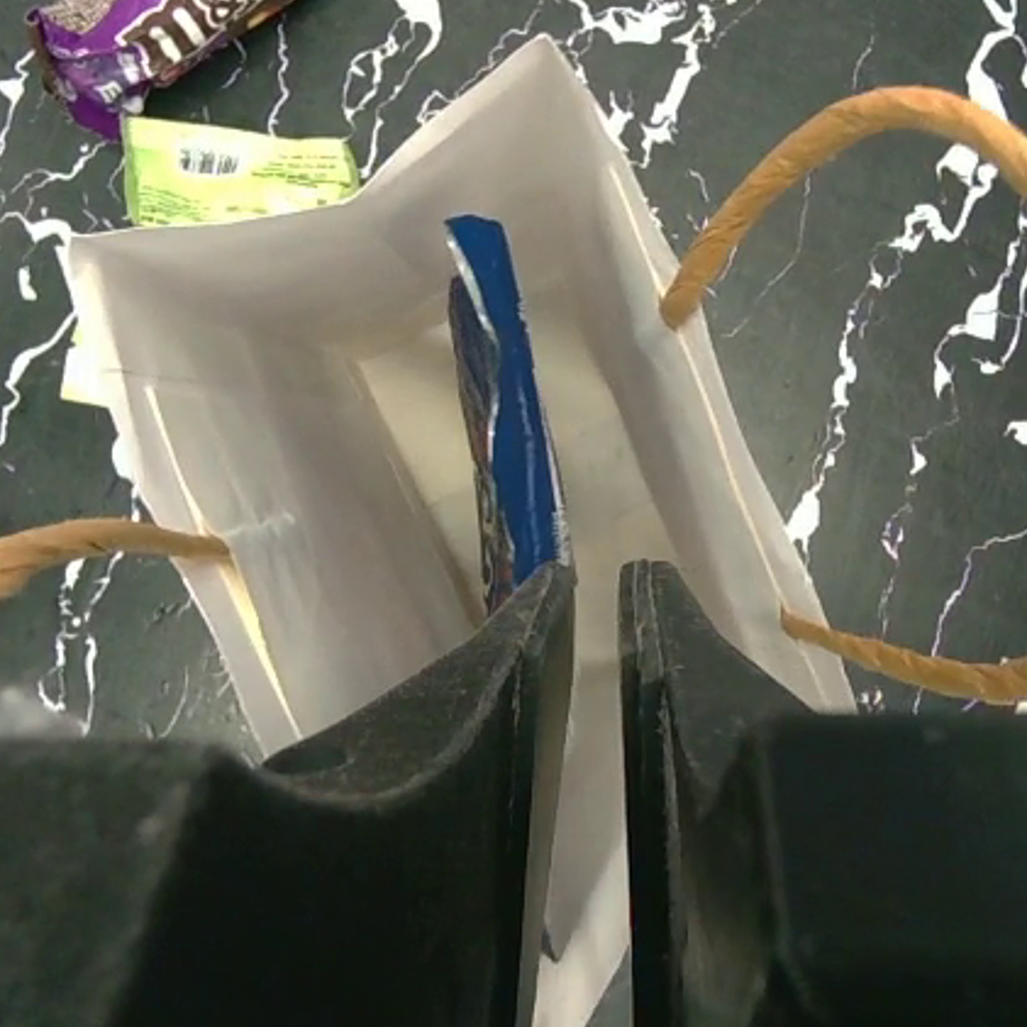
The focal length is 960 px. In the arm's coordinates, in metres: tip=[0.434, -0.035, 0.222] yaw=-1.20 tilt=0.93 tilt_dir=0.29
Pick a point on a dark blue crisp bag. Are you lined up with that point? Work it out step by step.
Dark blue crisp bag: pixel (508, 435)
Spot straight below the gripper: (552, 538)
Gap right in the image ≈ -0.014 m
Gap up in the image ≈ 0.024 m
Image right, in the arm's axes = (cos(yaw), sin(yaw)) = (cos(-1.20), sin(-1.20)) = (0.362, -0.932)
Image up, in the arm's axes = (-sin(yaw), cos(yaw)) = (0.932, 0.362)
Move = gap right · image right + gap up · image up = -0.014 · (0.362, -0.932) + 0.024 · (0.932, 0.362) = (0.017, 0.022) m
Target = tip + move = (0.434, -0.035) + (0.017, 0.022) = (0.451, -0.013) m
Length of the move = √(0.017² + 0.022²) = 0.028 m
Lined up (within 0.02 m)? 0.028 ≥ 0.02, so no
